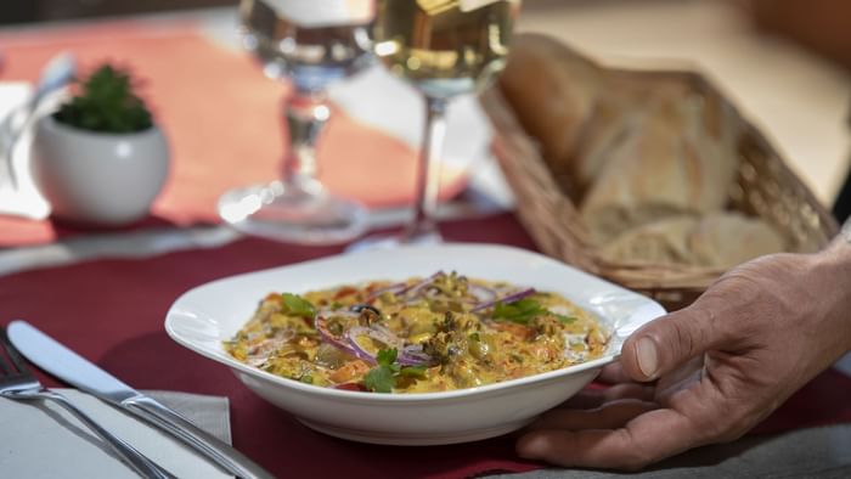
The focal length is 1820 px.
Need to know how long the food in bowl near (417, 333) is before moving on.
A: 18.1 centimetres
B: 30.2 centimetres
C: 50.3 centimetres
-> A
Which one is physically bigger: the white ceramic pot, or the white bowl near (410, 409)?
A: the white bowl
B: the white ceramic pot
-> A
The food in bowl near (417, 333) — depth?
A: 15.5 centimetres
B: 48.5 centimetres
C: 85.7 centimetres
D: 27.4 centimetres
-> C
